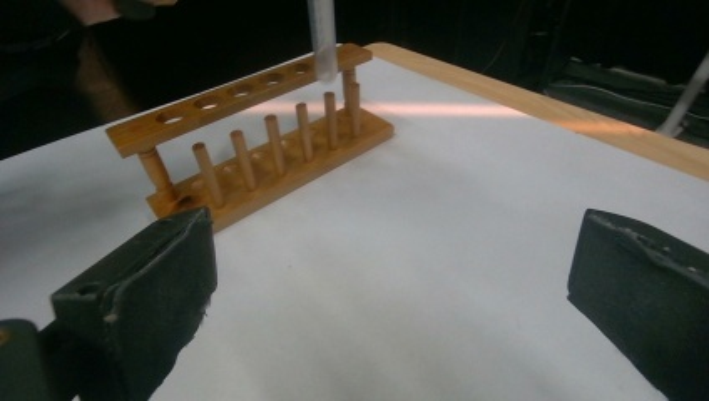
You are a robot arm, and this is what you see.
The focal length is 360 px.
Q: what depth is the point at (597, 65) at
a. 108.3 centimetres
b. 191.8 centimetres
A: b
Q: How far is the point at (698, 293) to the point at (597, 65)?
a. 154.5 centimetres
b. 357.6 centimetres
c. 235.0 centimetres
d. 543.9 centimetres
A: c
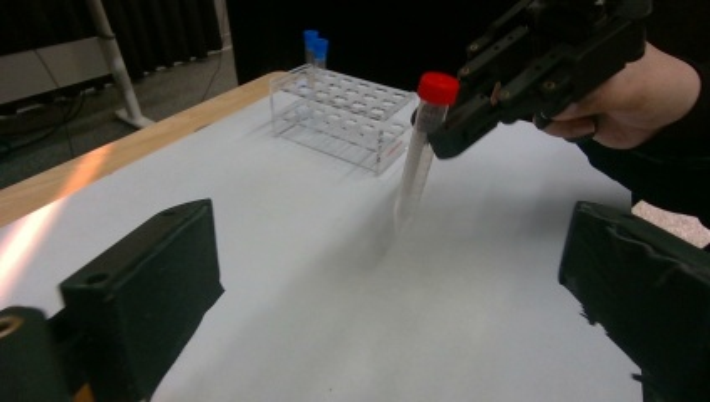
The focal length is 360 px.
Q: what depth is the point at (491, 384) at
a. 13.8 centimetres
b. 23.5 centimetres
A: b
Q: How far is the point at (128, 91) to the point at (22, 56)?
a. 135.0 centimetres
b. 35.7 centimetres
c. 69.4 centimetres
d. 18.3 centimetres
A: b
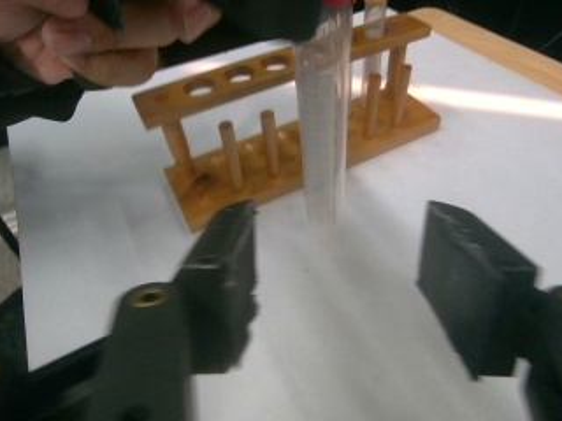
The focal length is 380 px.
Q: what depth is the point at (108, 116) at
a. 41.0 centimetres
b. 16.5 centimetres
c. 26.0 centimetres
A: a
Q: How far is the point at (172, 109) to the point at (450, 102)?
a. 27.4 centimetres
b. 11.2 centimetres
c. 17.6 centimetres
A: a
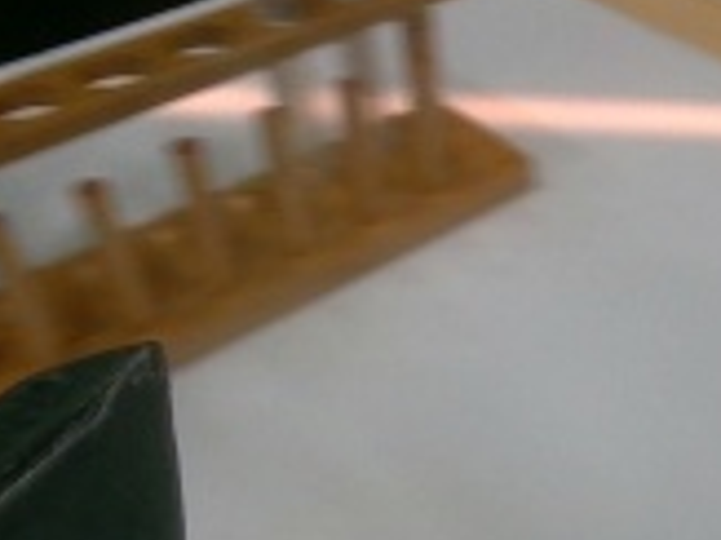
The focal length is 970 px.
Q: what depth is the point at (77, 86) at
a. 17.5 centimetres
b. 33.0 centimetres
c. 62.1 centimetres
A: b
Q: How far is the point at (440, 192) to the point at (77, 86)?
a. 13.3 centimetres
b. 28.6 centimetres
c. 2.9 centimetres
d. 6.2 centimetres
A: a
